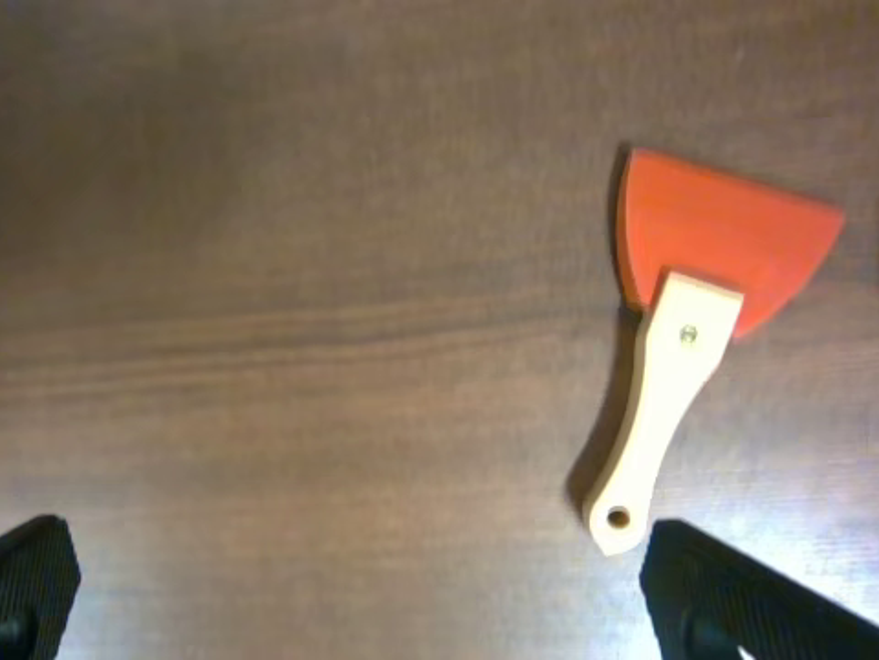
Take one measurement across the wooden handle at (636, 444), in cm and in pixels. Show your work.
Physical span: about 12.9 cm
Opposite edges: (595, 542), (706, 283)
Span in the image = sqrt((706 - 595)^2 + (542 - 283)^2) = 282 px
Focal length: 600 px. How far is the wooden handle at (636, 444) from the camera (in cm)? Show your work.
Distance = focal length * physical span / span in the image = 600 * 12.9 / 282 = 27.4 cm
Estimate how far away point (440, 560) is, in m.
0.297
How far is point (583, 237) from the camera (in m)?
0.290
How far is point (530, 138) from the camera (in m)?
0.295
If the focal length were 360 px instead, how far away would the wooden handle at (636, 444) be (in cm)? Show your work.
Distance = focal length * physical span / span in the image = 360 * 12.9 / 282 = 16.5 cm
